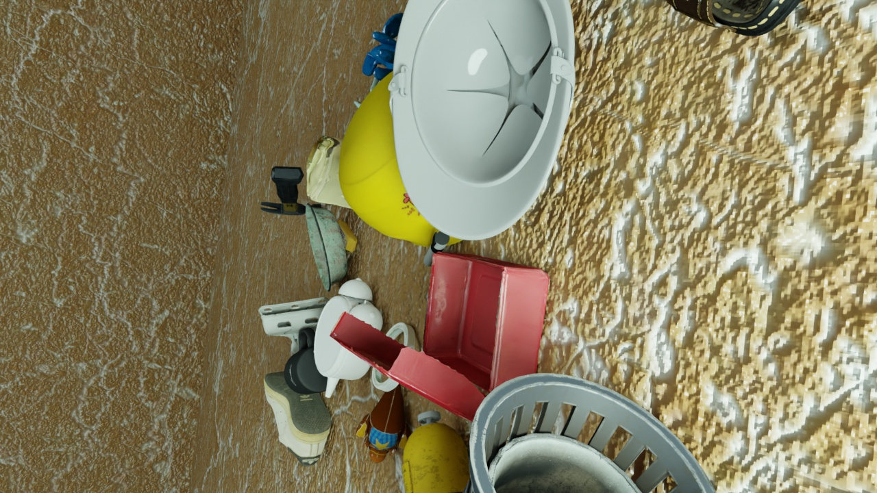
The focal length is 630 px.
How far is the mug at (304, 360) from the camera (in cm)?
110.0
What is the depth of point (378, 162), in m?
0.680
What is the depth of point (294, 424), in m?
1.121
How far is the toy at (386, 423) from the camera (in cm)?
84.6
